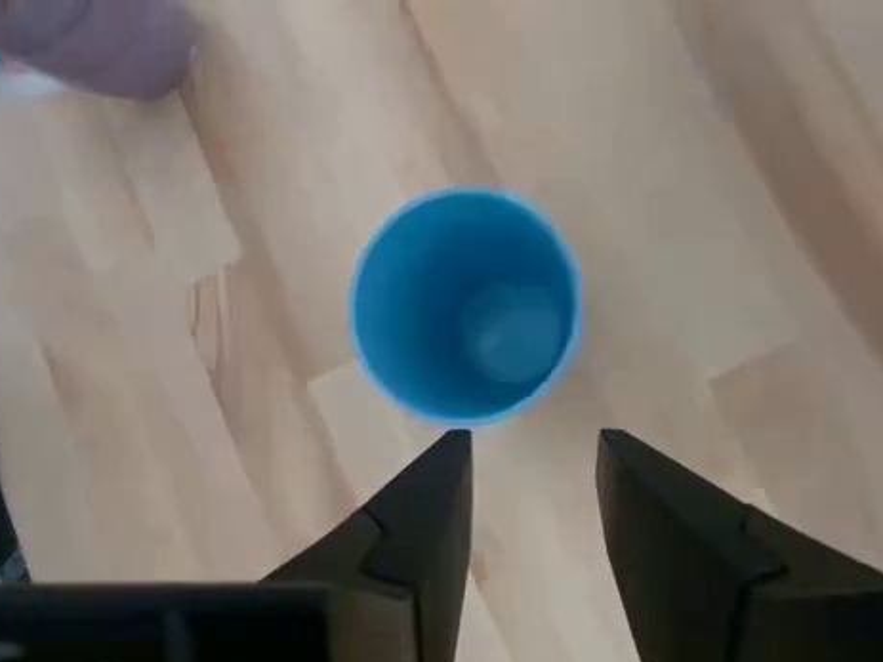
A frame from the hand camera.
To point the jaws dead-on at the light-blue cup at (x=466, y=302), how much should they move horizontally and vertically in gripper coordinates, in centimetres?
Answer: Left: 2 cm; down: 3 cm
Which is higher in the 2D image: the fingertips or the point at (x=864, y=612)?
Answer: The fingertips
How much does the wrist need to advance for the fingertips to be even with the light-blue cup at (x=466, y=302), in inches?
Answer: 8 in
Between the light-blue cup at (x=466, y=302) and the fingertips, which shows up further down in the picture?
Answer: The fingertips
